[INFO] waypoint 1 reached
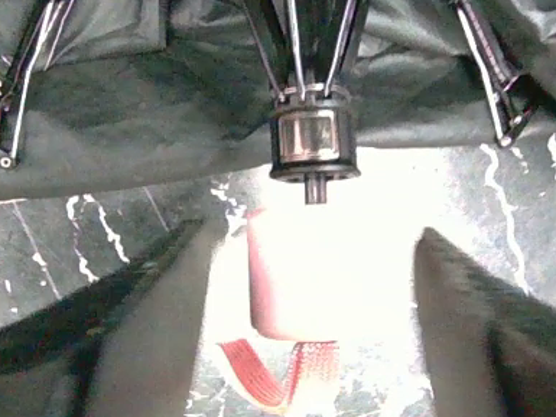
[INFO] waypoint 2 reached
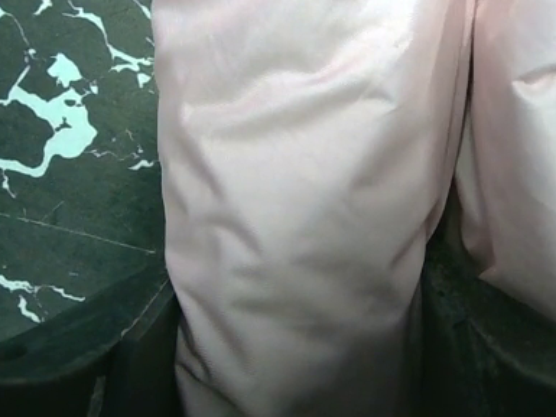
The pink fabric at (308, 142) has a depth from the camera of 3.5 inches.
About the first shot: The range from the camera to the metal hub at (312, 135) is 4.9 inches.
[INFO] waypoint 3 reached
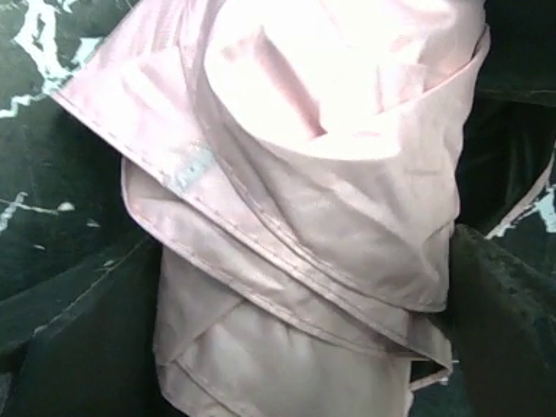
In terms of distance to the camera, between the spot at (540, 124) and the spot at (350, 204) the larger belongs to the spot at (540, 124).
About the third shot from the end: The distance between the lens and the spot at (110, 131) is 8.0 inches.
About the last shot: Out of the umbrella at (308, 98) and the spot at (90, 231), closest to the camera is the umbrella at (308, 98).
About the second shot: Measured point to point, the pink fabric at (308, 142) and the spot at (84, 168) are 3.3 inches apart.
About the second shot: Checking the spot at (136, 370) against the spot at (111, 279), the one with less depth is the spot at (136, 370).
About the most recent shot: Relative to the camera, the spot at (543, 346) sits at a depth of 3.6 inches.
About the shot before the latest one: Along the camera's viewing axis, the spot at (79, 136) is 6.0 inches out.
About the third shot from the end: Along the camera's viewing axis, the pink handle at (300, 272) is 5.0 inches out.
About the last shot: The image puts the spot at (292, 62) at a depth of 3.9 inches.
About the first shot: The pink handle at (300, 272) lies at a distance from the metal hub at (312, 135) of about 1.1 inches.
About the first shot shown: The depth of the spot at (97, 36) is 7.6 inches.
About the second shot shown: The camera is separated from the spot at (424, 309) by 4.2 inches.
